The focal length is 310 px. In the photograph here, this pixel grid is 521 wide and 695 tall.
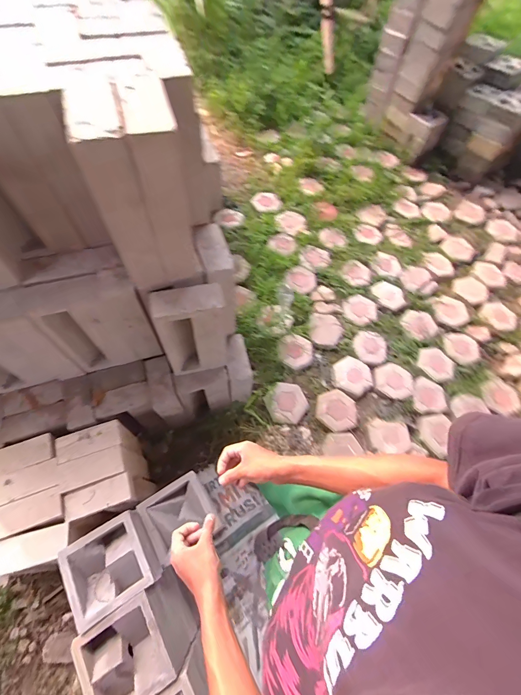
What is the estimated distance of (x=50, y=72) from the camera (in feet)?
2.055

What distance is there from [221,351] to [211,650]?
747mm

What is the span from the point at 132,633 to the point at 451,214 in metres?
2.680

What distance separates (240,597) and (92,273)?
128.2 centimetres

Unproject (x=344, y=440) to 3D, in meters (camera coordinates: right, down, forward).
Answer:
(0.403, 0.445, 1.478)

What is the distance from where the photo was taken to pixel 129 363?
116.6 centimetres

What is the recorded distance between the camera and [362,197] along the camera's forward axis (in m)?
2.085

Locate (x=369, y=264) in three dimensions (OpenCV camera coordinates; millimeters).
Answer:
(690, -525, 1957)

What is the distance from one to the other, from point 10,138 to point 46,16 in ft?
1.131

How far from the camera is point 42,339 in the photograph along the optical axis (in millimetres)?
934

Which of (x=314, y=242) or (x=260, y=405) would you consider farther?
(x=314, y=242)

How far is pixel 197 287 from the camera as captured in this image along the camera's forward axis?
878 millimetres

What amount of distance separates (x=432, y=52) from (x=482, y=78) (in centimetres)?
45.5

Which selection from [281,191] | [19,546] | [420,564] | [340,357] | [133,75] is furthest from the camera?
[281,191]

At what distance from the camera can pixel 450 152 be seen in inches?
84.35

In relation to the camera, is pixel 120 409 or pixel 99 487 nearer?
pixel 99 487

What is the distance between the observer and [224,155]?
2234 mm

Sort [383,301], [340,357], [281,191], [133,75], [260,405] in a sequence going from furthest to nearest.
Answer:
[281,191]
[383,301]
[340,357]
[260,405]
[133,75]

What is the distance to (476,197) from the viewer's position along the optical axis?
2.165 metres

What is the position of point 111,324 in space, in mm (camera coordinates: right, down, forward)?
(-488, -74, 1010)

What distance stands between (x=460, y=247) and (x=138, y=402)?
7.280 ft

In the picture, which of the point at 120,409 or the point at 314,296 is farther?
the point at 314,296

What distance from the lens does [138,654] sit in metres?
0.762
